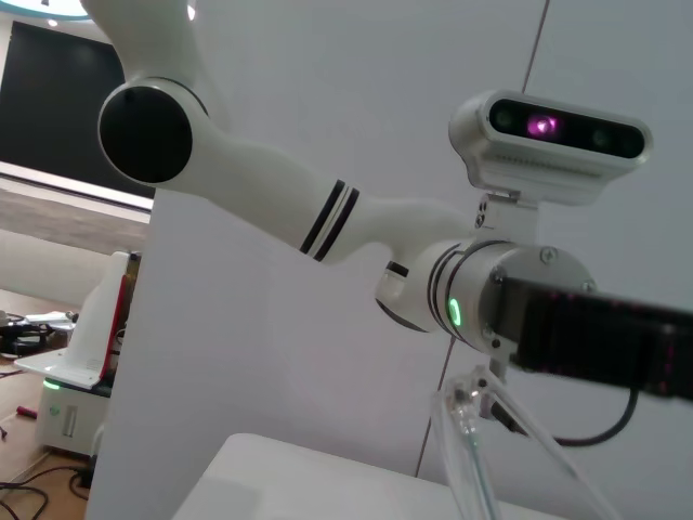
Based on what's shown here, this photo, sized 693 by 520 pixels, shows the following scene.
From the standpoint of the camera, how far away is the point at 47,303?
4.104 m

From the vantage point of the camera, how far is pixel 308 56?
75.4cm

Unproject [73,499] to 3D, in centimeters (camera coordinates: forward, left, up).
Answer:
(200.1, 84.8, -71.9)

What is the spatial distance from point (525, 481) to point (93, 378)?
177.1 centimetres

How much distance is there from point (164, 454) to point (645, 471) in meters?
0.588

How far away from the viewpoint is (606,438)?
781 millimetres

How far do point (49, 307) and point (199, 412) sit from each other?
3658 millimetres

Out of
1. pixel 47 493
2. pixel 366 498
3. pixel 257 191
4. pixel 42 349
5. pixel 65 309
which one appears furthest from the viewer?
pixel 65 309

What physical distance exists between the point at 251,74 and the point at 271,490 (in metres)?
0.454

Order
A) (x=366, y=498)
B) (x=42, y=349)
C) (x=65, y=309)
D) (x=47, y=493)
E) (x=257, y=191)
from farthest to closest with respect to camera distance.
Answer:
1. (x=65, y=309)
2. (x=42, y=349)
3. (x=47, y=493)
4. (x=366, y=498)
5. (x=257, y=191)

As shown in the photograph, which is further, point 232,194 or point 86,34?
point 86,34

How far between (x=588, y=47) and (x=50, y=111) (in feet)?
16.021

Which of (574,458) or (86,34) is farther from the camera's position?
(86,34)

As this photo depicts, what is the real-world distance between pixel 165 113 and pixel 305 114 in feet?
1.249

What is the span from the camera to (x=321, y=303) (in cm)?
78.9

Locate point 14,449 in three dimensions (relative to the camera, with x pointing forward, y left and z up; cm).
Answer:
(221.7, 113.5, -62.6)

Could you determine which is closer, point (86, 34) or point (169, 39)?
point (169, 39)

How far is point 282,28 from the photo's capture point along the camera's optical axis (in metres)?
0.753

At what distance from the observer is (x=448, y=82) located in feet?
2.457

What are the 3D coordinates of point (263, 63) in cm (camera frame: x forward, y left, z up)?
(75.6, 10.3, 22.8)

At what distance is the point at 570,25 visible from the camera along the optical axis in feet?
2.421

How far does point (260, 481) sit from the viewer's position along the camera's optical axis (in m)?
0.642

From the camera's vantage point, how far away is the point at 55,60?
15.595 feet
